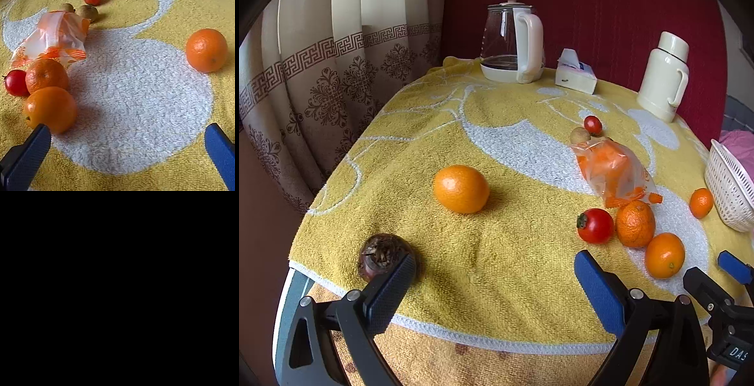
Q: i need the depth for the orange at (50, 109)
(Unit: centimetres)
A: The depth is 12.7 cm.
Q: How much greater is the camera distance to the spot at (1, 44) than to the spot at (56, 49)? (Unit: centimetres)
A: That's about 8.9 cm.
Q: Estimate the camera's range to the spot at (222, 93). (Unit: centimetres)
A: Its depth is about 14.7 cm.
